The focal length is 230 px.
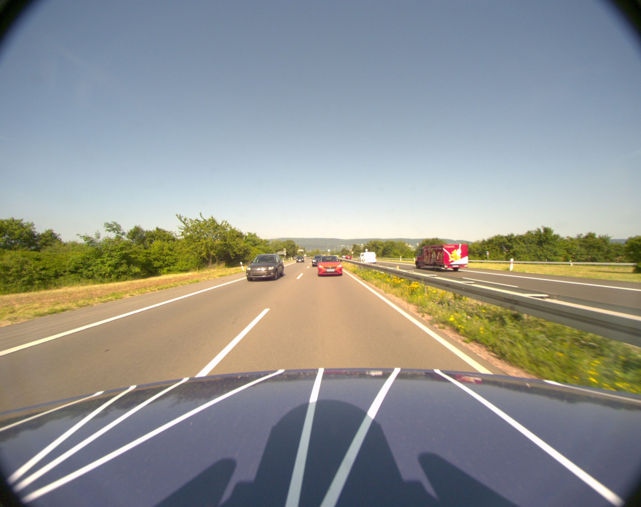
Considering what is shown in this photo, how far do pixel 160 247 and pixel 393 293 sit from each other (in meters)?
37.4

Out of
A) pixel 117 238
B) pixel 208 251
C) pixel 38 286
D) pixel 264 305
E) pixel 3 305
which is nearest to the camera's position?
pixel 264 305

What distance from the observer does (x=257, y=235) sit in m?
54.5

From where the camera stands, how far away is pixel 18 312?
846cm

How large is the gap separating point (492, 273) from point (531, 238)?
49.3m

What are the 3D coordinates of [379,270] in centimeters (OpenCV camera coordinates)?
(343, 86, 1324)

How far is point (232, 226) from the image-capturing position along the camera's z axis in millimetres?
37005

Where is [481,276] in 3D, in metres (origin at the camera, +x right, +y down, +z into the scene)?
(11.32, 1.45, 15.93)

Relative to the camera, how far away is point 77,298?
11639mm

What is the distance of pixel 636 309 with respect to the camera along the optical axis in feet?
22.4

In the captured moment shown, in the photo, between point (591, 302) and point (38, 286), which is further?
point (38, 286)

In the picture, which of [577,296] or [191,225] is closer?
[577,296]

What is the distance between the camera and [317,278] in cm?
1518

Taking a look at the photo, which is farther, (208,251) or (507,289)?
(208,251)

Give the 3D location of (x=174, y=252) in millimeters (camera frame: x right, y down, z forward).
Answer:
(-19719, -484, 30064)

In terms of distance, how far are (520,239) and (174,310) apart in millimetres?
70783

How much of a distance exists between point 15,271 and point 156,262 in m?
13.6

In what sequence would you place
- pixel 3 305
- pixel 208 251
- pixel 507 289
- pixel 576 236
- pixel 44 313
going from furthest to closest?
pixel 576 236, pixel 208 251, pixel 3 305, pixel 507 289, pixel 44 313

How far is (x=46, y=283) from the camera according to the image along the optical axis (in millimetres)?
21632

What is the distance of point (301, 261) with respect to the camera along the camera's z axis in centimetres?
4856

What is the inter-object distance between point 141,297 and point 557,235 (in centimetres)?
7330

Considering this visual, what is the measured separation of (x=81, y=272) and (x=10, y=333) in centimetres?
2679

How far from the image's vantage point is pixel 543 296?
8808 millimetres
